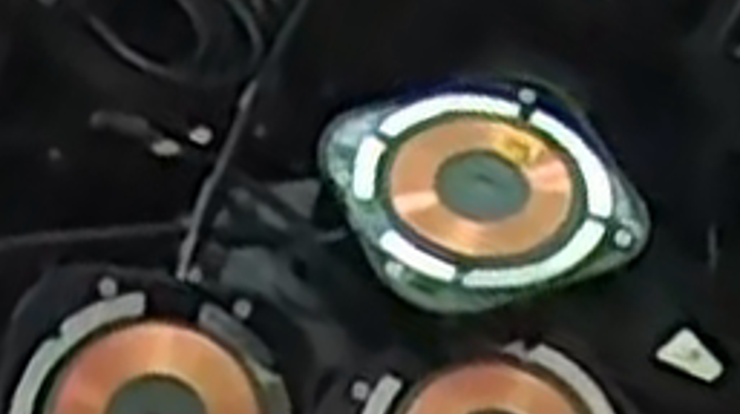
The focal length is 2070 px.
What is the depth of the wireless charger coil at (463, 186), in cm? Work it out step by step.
Edge pixels: (335, 200), (643, 200)
True size ≈ 6.5 cm
Apparent size = 643 - 335 = 308 px
Distance from the camera = focal length · true size / apparent size = 2070 · 6.5 / 308 = 43.7 cm
